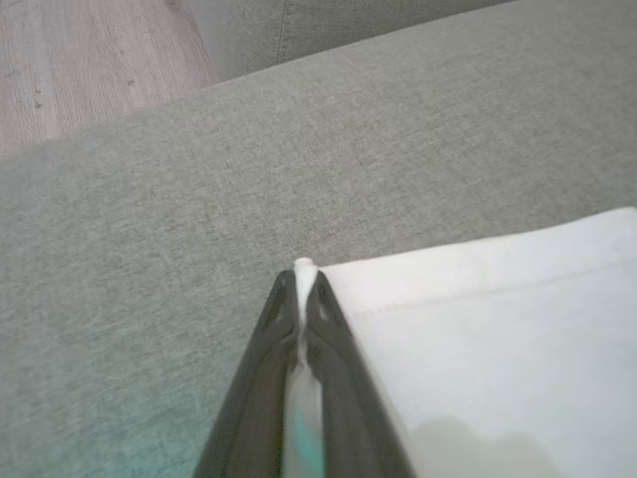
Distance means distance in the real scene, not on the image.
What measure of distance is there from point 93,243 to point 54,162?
0.04 m

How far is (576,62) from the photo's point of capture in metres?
0.14

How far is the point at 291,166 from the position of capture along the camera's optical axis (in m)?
0.12

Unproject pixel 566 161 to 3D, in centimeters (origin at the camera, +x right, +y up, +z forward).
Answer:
(9.1, 2.8, 12.2)

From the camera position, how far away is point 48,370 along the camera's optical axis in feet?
0.27

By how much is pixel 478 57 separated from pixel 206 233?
0.14 metres

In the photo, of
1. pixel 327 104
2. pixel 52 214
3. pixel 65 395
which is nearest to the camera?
pixel 65 395

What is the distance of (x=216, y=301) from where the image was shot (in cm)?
9.4

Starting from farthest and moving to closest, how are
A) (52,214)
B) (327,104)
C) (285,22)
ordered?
(285,22) → (327,104) → (52,214)

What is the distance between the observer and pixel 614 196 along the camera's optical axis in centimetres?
11.8

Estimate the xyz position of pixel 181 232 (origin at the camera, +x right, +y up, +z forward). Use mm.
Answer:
(-44, 2, 103)

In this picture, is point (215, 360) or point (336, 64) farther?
point (336, 64)

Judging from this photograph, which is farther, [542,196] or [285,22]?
[285,22]

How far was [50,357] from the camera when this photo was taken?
0.274 ft

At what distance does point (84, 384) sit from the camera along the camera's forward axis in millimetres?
81

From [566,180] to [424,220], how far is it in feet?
0.19

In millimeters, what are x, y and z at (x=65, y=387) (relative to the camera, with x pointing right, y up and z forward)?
(-69, -40, 81)

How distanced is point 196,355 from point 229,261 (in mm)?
29

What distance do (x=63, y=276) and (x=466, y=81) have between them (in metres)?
0.16

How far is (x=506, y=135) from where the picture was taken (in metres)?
0.12

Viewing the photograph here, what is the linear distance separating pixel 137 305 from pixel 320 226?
2.38 inches

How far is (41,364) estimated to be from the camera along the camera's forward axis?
0.08m

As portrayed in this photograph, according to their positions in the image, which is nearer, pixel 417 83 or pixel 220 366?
pixel 220 366
